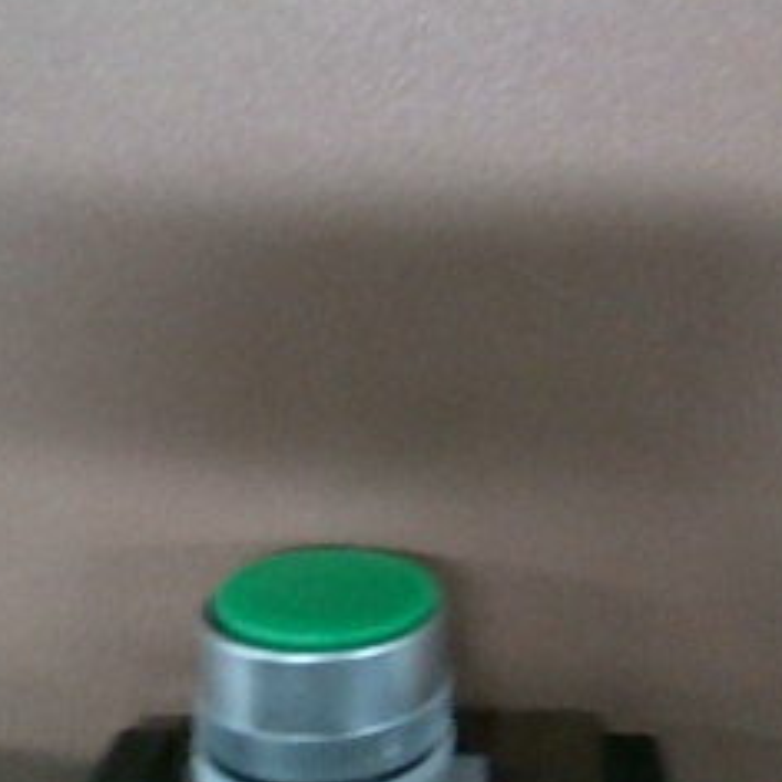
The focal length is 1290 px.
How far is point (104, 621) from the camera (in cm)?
15.3
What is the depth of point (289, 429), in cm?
14.8
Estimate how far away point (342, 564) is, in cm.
14.4
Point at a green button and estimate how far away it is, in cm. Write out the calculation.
Location: (329, 598)
Endpoints: (210, 599), (435, 599)
Size in pixels = 435 − 210 = 225 px
Actual size ≈ 2.3 cm
Depth = focal length × actual size / size in pixels = 1290 × 2.3 / 225 = 13.2 cm
